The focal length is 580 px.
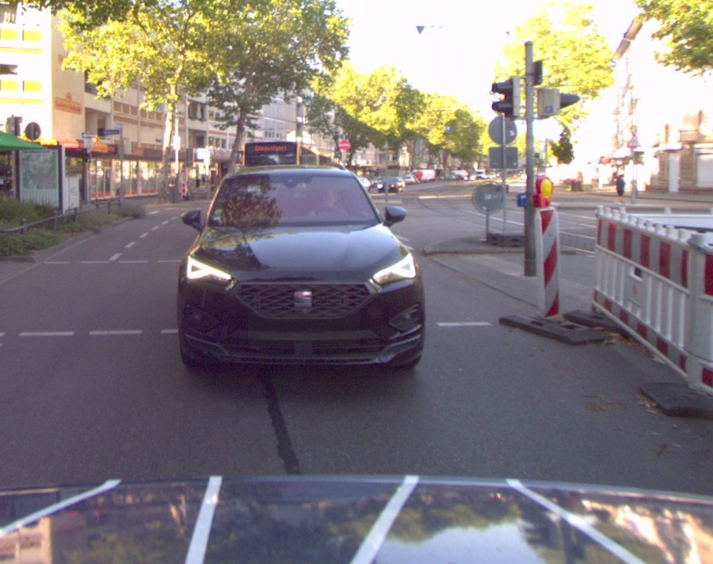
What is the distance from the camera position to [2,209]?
1143cm

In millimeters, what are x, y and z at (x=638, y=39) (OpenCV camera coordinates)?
(27109, -24646, 63596)

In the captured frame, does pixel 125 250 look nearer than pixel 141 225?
Yes

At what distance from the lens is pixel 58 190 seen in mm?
15114

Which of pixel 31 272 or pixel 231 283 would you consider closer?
pixel 231 283

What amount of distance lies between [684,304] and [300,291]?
246cm

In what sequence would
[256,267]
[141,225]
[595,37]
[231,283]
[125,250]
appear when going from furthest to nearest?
[595,37] → [141,225] → [125,250] → [256,267] → [231,283]

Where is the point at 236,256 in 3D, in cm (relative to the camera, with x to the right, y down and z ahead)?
(-96, -18, 443)

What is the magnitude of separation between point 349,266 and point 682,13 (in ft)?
112

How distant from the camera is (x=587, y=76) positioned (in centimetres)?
5311

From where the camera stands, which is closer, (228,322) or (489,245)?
(228,322)

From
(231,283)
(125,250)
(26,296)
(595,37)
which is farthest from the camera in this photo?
(595,37)

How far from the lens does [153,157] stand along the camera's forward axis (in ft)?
138

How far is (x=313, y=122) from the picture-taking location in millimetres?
75093

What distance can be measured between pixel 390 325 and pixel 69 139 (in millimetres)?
29034

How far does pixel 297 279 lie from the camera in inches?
160

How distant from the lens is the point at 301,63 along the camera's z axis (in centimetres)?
4217

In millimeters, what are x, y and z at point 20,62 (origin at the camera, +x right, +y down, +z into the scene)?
(-18282, -11645, 27017)

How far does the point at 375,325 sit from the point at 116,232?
1375 centimetres

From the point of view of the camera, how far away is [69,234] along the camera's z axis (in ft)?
43.5

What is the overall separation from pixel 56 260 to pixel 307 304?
28.8 ft

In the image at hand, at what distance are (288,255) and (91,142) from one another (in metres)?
26.3

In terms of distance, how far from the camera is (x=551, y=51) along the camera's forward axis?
182 feet
